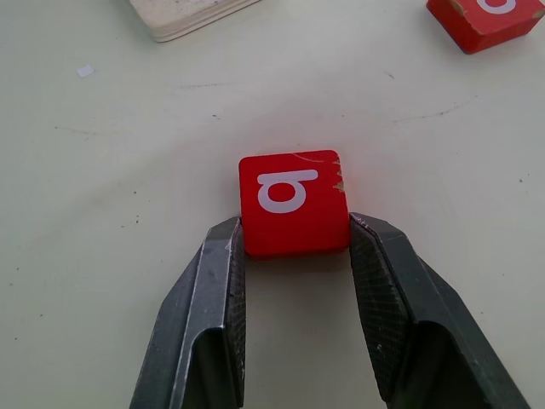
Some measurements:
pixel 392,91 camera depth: 0.122 meters
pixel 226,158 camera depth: 0.117 meters
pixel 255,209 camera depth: 0.096 meters
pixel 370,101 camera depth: 0.122 meters
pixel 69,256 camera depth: 0.108 meters
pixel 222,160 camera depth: 0.117 meters
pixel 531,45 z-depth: 0.126 meters
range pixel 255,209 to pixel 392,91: 0.070 meters
